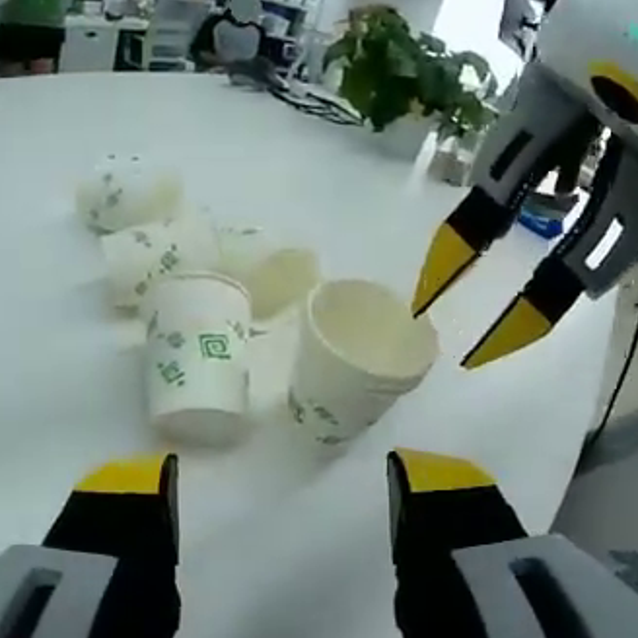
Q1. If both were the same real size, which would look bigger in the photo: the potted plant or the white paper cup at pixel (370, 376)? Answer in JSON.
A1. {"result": "the white paper cup"}

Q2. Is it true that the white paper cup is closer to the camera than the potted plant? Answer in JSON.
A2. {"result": "yes"}

